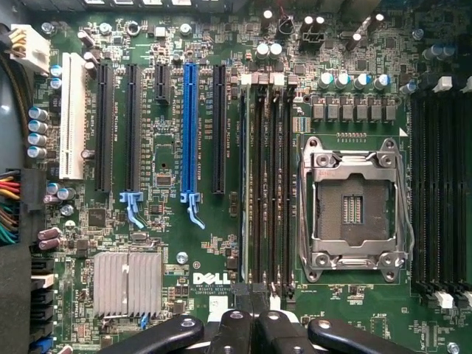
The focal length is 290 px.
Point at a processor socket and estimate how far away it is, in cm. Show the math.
Pixel: (353, 209)
Endpoints: (353, 151), (353, 269)
Apparent span = 269 - 151 = 118 px
Actual span: about 8.4 cm
Distance = focal length * actual span / apparent span = 290 * 8.4 / 118 = 20.6 cm
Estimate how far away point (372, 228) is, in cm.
20.7
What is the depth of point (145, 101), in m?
0.211
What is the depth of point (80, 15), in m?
0.211
